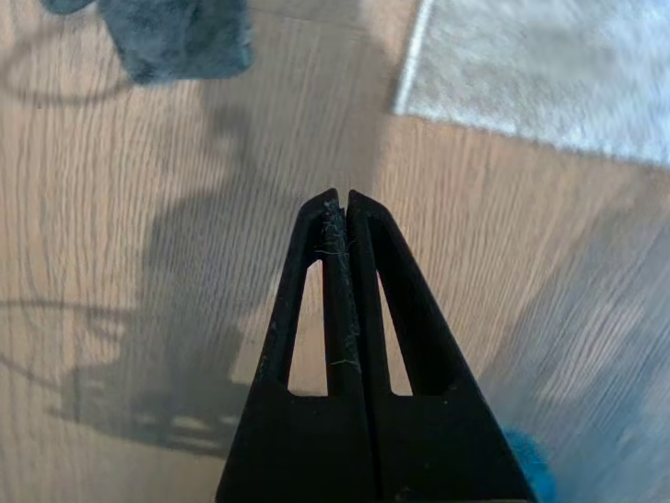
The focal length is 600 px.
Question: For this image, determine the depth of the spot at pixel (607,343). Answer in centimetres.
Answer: Approximately 61 cm

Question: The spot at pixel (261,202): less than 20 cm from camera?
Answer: Nope

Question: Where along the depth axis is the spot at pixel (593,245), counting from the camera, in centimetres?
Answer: Approximately 54 cm

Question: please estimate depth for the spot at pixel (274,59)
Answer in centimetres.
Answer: Approximately 41 cm

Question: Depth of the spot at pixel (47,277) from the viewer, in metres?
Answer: Approximately 0.46 m

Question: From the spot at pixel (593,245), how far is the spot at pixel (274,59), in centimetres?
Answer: Approximately 32 cm

